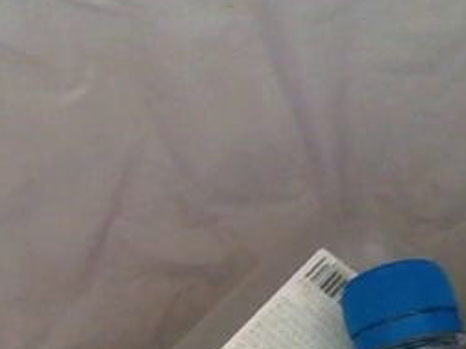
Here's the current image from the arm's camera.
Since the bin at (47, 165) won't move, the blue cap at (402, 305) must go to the left in the image to meet it.
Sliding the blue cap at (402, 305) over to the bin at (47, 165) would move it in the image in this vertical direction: up.
